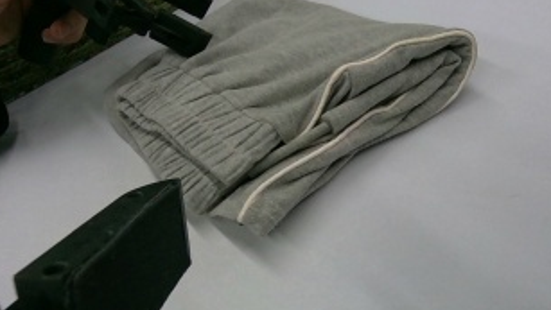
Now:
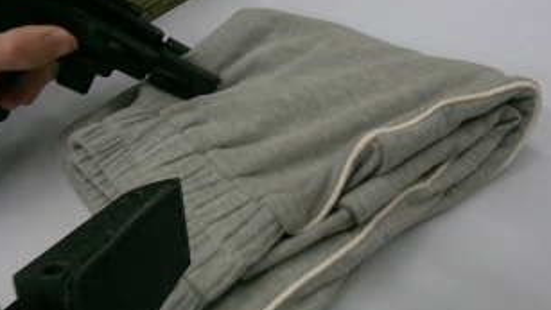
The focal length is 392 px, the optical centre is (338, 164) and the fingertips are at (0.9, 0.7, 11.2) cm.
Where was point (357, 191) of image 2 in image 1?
[334, 109]
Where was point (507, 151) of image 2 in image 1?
[452, 88]
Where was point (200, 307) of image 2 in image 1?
[217, 194]
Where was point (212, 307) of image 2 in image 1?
[227, 196]
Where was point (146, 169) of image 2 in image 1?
[176, 105]
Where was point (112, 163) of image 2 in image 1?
[148, 107]
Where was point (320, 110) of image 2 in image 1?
[309, 61]
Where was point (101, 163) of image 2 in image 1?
[141, 108]
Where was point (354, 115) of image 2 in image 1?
[334, 62]
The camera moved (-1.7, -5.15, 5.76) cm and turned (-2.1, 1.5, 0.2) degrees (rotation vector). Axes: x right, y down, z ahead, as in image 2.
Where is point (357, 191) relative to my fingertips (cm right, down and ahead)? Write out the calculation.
Same point in image 1: (334, 109)
Lens distortion: small
Corrected for the turn = (334, 109) rotated by (2.1, -1.5, -0.2) degrees = (323, 94)
Shift in y = 94 - 191 = -97 px
Pixels from centre = 94 - 164 = -70 px
Depth = (focal length * move down - pixels from centre * move ahead) / shift = (392 * (-5.15) - (-70) * 5.76) / (-97) = (-2018.8 - (-403.2)) / (-97) = -1615.6 / (-97) = 16.7 cm
Right of the camera = (x - centre x) * depth / focal length = (357 - 338) * 16.7 / 392 = 0.8 cm
Down from the camera = (y - centre y) * depth / focal length = (191 - 164) * 16.7 / 392 = 1.2 cm
From the fingertips = (right, down, depth) - fingertips = (0.8, 1.2, 16.7) - (0.9, 0.7, 11.2) = (-0.1, 0.5, 5.5) cm
Between the fingers? no
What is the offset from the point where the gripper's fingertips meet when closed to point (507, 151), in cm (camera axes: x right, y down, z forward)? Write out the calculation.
Same point in image 1: (452, 88)
Lens distortion: small
Corrected for the turn = (452, 88) rotated by (2.1, -1.5, -0.2) degrees = (442, 73)
Shift in y = 73 - 151 = -78 px
Pixels from centre = 73 - 164 = -91 px
Depth = (focal length * move down - pixels from centre * move ahead) / shift = (392 * (-5.15) - (-91) * 5.76) / (-78) = (-2018.8 - (-524.16)) / (-78) = -1494.64 / (-78) = 19.2 cm
Right of the camera = (x - centre x) * depth / focal length = (507 - 338) * 19.2 / 392 = 8.3 cm
Down from the camera = (y - centre y) * depth / focal length = (151 - 164) * 19.2 / 392 = -0.6 cm
From the fingertips = (right, down, depth) - fingertips = (8.3, -0.6, 19.2) - (0.9, 0.7, 11.2) = (7.4, -1.3, 8.0) cm
Between the fingers? no
